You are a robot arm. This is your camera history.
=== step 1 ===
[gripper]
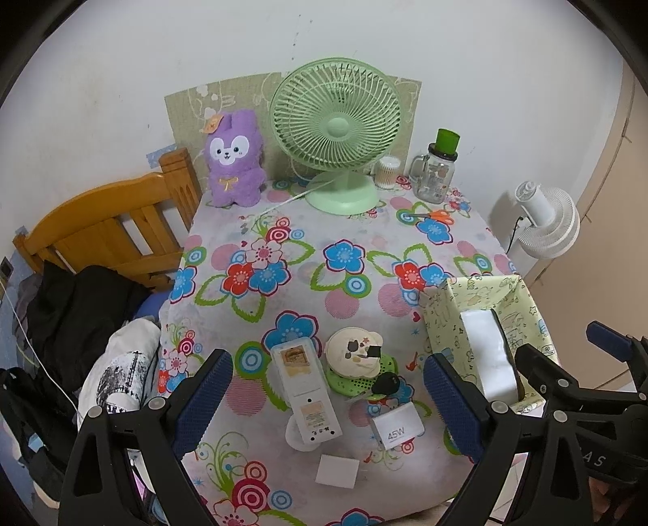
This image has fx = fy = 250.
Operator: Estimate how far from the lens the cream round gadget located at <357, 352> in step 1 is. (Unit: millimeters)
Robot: Approx. 330 millimeters
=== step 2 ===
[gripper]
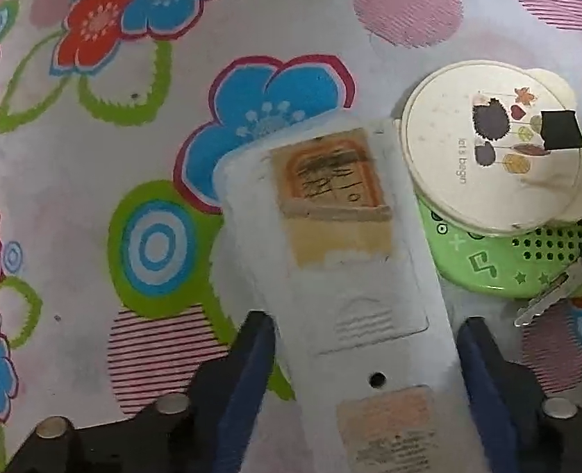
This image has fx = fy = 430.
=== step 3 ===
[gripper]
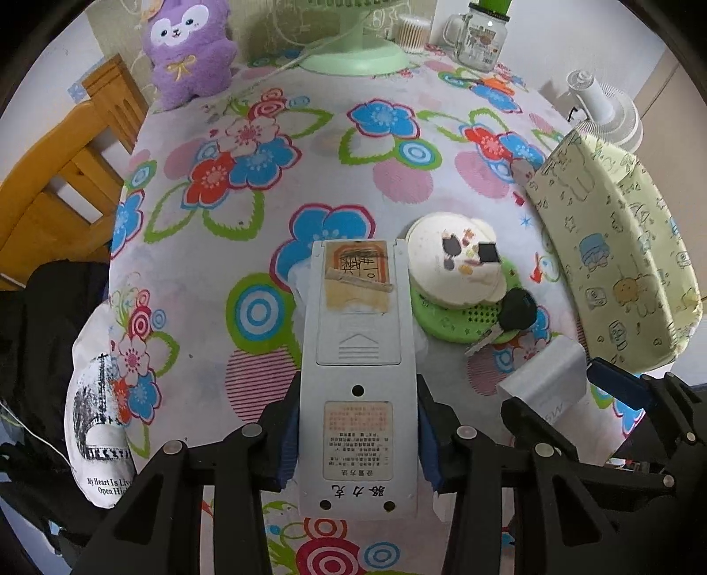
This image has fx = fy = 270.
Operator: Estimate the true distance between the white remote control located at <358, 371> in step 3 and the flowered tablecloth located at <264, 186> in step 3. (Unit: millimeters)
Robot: Approx. 193 millimeters
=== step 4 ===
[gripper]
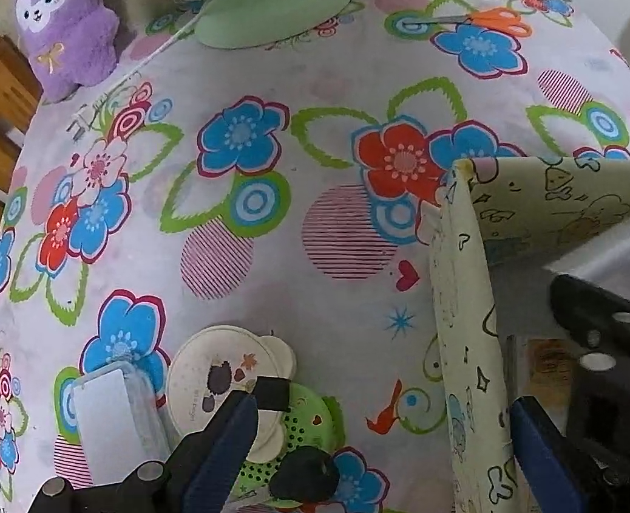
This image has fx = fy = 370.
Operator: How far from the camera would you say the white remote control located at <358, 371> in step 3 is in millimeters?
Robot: Approx. 100 millimeters
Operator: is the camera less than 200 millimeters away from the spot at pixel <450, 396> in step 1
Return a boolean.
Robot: True
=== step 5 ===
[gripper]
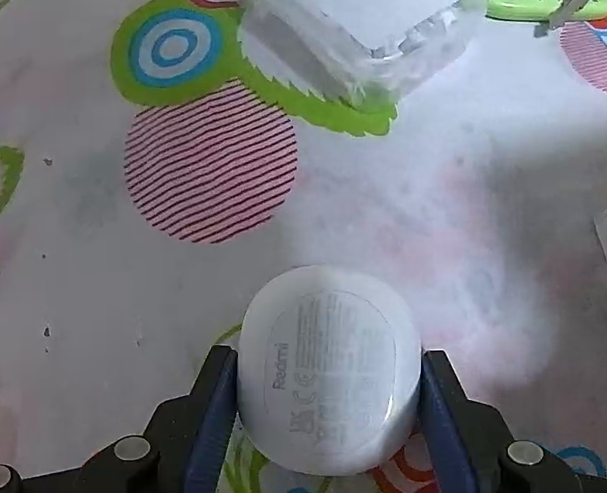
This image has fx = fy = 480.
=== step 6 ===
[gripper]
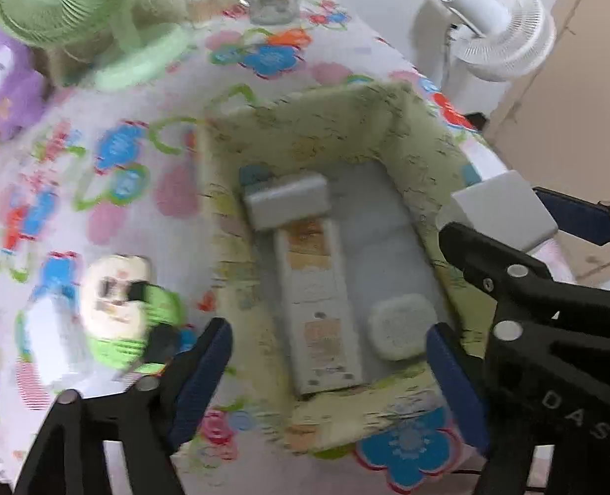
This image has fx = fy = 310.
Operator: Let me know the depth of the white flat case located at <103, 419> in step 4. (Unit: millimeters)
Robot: Approx. 188 millimeters
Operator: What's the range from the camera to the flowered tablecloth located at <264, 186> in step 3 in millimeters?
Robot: Approx. 215 millimeters
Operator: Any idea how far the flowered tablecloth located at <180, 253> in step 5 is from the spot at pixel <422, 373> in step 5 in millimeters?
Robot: Approx. 79 millimeters
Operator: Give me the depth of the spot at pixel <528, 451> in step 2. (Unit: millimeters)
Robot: Approx. 64 millimeters
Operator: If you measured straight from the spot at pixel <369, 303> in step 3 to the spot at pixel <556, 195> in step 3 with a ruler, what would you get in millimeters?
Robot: Approx. 214 millimeters
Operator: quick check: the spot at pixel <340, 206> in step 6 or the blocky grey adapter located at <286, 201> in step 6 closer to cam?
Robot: The blocky grey adapter located at <286, 201> in step 6
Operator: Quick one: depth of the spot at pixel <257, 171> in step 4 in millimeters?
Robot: Approx. 263 millimeters
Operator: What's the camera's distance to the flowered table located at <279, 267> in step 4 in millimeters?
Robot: Approx. 231 millimeters
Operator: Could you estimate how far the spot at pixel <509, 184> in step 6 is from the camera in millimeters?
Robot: Approx. 115 millimeters
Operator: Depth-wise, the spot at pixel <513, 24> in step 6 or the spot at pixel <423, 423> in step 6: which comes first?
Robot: The spot at pixel <423, 423> in step 6
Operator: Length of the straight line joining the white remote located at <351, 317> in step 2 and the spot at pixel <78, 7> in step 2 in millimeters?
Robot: Approx. 262 millimeters
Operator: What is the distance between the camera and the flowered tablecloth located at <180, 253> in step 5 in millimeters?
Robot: Approx. 142 millimeters
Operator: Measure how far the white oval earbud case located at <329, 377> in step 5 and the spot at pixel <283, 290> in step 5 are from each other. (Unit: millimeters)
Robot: Approx. 24 millimeters
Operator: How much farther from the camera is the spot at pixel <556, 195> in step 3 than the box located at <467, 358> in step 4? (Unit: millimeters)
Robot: 72 millimeters
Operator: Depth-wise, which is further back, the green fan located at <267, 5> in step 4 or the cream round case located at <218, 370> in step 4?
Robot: The green fan
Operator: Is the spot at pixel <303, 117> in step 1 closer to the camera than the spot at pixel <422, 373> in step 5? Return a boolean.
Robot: False
